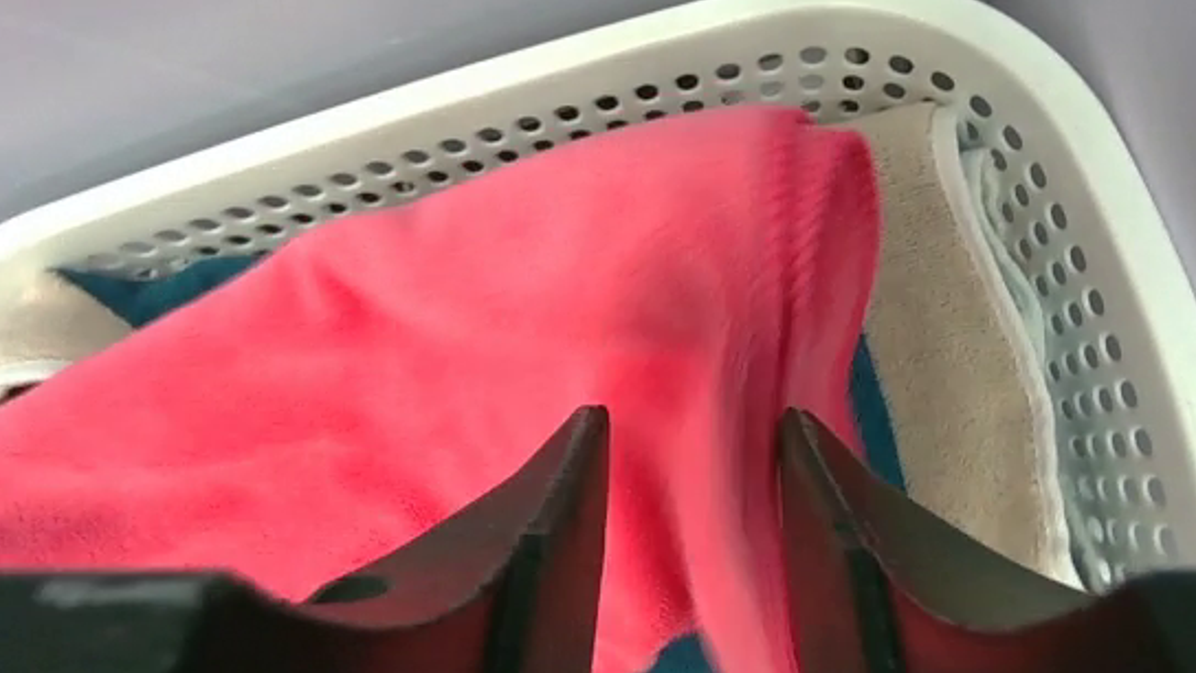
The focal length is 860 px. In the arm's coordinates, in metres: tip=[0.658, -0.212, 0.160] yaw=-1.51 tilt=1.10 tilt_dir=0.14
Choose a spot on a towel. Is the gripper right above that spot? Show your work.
Towel: at (950, 339)
Spot straight below the gripper: (699, 432)
Gap right in the image ≈ 0.055 m
Gap up in the image ≈ 0.032 m
Image right, in the arm's axes = (cos(yaw), sin(yaw)) = (cos(-1.51), sin(-1.51)) = (0.061, -0.998)
Image up, in the arm's axes = (-sin(yaw), cos(yaw)) = (0.998, 0.061)
Move = gap right × image right + gap up × image up = 0.055 × (0.061, -0.998) + 0.032 × (0.998, 0.061) = (0.035, -0.053) m
New position = tip + move = (0.658, -0.212) + (0.035, -0.053) = (0.693, -0.265) m
Distance to move = √(0.035² + (-0.053)²) = 0.064 m
Lined up (within 0.02 m)? 0.064 ≥ 0.02, so no
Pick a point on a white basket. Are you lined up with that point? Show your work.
White basket: at (1157, 467)
Spot straight below the gripper: (699, 432)
Gap right in the image ≈ 0.094 m
Gap up in the image ≈ -0.005 m
Image right, in the arm's axes = (cos(yaw), sin(yaw)) = (cos(-1.51), sin(-1.51)) = (0.061, -0.998)
Image up, in the arm's axes = (-sin(yaw), cos(yaw)) = (0.998, 0.061)
Move = gap right × image right + gap up × image up = 0.094 × (0.061, -0.998) + (-0.005) × (0.998, 0.061) = (0.001, -0.094) m
New position = tip + move = (0.658, -0.212) + (0.001, -0.094) = (0.659, -0.306) m
Distance to move = √(0.001² + (-0.094)²) = 0.094 m
Lined up (within 0.02 m)? 0.094 ≥ 0.02, so no
